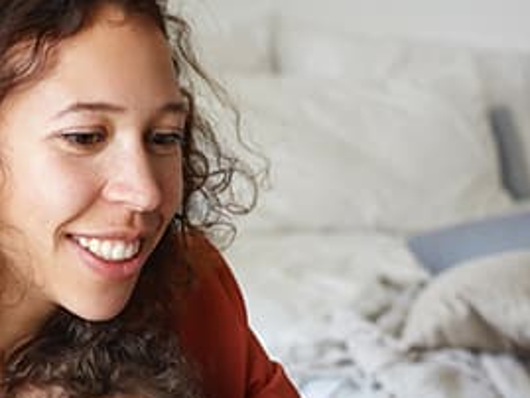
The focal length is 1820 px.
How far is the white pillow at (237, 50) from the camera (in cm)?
429.7
